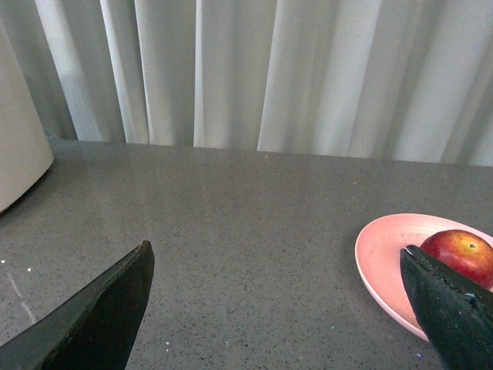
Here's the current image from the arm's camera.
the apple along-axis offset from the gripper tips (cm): 18.6
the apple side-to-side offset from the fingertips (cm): right: 23.5
